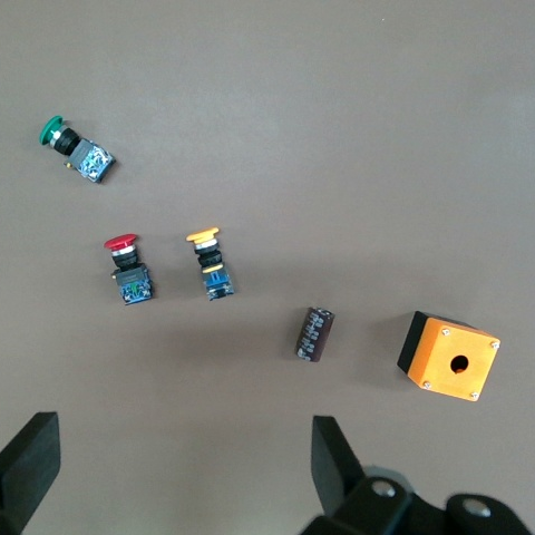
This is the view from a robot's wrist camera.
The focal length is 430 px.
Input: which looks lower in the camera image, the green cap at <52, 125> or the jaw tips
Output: the jaw tips
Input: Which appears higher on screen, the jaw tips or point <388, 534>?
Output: the jaw tips
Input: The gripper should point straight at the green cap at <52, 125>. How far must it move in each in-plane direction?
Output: left by 16.4 cm, then up by 17.9 cm
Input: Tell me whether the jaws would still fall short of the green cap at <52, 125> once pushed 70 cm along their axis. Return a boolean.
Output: false
